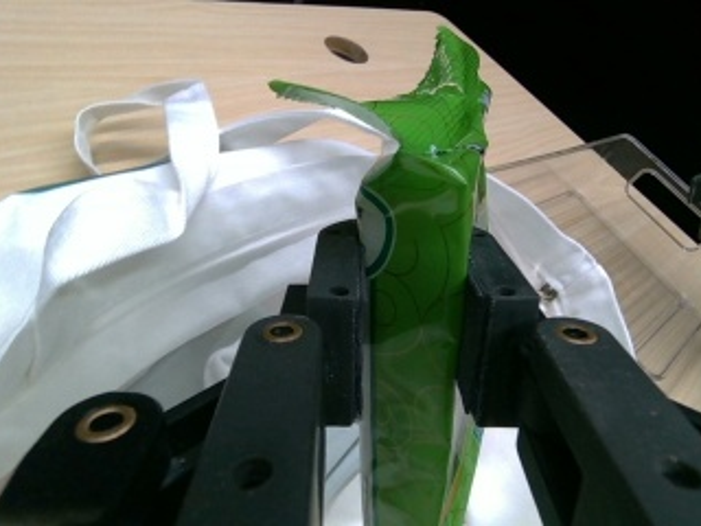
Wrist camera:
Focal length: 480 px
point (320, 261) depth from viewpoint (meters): 0.092
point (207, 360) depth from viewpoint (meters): 0.219
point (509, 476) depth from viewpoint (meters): 0.230
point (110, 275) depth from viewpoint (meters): 0.163
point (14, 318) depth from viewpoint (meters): 0.154
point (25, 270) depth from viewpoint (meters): 0.162
